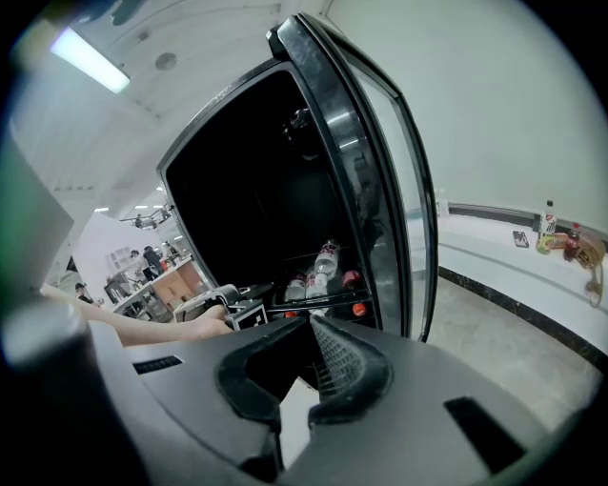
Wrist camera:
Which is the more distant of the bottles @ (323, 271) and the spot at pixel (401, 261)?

The bottles @ (323, 271), by depth.

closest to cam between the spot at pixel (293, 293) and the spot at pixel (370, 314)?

Should be the spot at pixel (370, 314).

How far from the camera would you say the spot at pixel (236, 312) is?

I'd estimate 0.174 m.

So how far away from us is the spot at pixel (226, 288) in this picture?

Around 0.201 m.

